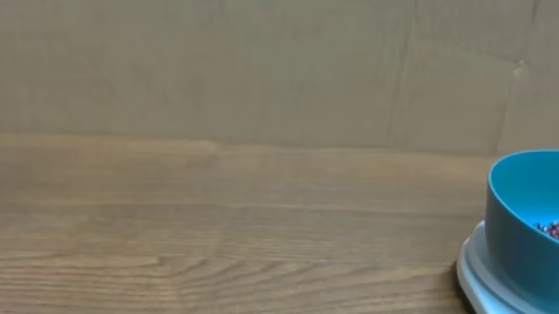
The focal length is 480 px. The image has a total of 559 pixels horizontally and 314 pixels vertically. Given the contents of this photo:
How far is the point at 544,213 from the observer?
1.282 feet

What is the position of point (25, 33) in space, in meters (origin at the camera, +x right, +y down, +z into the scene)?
(-0.294, -0.143, 0.563)

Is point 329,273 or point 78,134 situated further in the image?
point 78,134

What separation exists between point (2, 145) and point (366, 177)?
428 mm

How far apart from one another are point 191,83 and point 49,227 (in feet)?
0.827

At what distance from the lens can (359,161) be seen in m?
0.585

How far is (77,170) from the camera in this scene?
51.6 cm

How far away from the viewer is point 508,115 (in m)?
0.625

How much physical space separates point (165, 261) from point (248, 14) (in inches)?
12.27

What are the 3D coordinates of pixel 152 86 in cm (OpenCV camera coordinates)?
(-15.5, -8.6, 59.3)

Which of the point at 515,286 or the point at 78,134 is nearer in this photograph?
the point at 515,286

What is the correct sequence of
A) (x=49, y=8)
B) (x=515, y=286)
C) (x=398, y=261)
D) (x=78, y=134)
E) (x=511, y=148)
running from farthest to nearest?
(x=511, y=148), (x=78, y=134), (x=49, y=8), (x=398, y=261), (x=515, y=286)

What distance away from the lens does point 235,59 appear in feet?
1.916

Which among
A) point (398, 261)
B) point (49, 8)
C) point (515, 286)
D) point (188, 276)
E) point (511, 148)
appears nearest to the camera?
point (515, 286)

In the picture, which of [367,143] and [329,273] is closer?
[329,273]

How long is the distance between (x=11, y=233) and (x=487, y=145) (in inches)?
22.31

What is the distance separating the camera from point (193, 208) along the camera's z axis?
46.2cm

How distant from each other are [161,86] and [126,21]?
83mm

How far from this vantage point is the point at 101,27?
0.564 metres

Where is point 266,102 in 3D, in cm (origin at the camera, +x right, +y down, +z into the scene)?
(-1.7, -6.7, 60.7)

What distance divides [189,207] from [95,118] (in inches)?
8.86

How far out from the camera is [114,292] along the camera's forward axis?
0.347 meters

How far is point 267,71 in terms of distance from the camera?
0.591 metres
